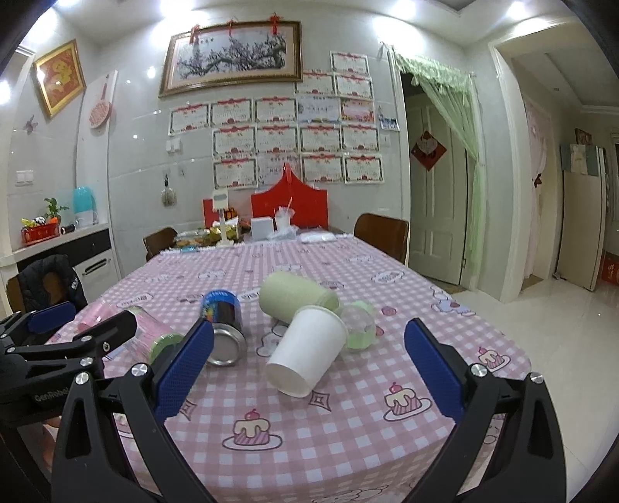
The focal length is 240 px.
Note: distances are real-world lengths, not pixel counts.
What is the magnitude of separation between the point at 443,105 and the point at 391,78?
484 millimetres

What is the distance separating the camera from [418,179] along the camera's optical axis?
2.231m

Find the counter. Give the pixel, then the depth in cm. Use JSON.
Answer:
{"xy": [348, 445], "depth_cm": 15.5}

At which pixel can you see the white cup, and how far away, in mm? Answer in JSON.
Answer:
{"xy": [310, 350], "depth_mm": 222}

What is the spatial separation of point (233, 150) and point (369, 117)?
3.022 feet

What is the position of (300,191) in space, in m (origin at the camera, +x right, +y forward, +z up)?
(-0.041, 1.235, 0.324)

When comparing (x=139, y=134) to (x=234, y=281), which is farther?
(x=139, y=134)

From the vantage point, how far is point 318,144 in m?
1.390

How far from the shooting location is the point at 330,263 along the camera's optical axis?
2.161 ft

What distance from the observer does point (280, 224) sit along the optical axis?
42.44 inches

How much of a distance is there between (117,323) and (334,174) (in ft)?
4.844

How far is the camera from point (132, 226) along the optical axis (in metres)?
1.293

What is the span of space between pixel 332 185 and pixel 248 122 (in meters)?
0.669

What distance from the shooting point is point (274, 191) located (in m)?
1.217

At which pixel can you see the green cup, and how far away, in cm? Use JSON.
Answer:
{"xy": [294, 300], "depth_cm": 32.9}

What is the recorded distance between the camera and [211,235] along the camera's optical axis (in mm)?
1024

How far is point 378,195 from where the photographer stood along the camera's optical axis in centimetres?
153.5

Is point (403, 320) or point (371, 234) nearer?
point (403, 320)

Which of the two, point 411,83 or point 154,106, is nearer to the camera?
point 154,106

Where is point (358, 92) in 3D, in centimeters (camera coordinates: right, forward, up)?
(34.5, 133.6, 109.1)
